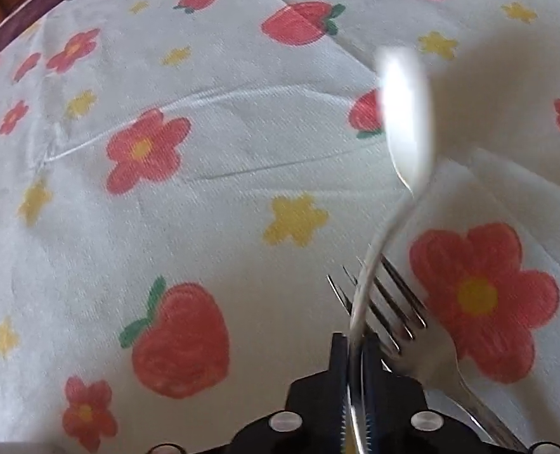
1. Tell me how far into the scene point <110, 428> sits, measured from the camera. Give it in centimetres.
14.7 centimetres
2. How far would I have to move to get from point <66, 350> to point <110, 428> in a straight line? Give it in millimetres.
45 millimetres
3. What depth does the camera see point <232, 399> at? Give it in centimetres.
14.2 centimetres
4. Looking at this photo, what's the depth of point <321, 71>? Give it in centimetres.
20.3 centimetres
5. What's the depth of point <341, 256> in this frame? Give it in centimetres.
15.7 centimetres
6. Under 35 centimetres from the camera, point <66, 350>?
yes
